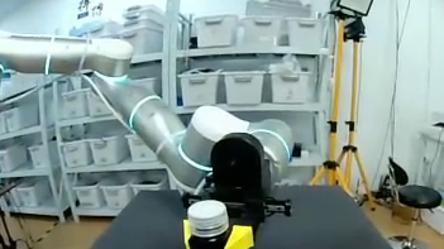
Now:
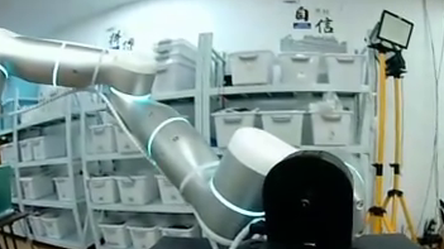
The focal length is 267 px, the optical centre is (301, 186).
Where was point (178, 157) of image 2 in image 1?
[154, 128]
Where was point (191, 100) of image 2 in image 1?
[159, 62]
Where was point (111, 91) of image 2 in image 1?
[95, 74]
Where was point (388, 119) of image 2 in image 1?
[345, 80]
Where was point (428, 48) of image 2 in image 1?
[392, 14]
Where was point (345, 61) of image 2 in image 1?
[307, 25]
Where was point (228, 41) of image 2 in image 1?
[195, 1]
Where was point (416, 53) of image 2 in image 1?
[381, 17]
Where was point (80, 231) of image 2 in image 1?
[56, 196]
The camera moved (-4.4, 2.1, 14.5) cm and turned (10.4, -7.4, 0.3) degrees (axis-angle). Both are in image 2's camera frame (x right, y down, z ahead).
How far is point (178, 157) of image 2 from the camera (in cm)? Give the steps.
Same point in image 1: (154, 128)
Lens distortion: too large to triangulate
Estimated depth ~ 40.3 cm
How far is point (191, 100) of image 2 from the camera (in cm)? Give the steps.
Same point in image 1: (159, 62)
Lens distortion: too large to triangulate
Estimated depth ~ 175.8 cm
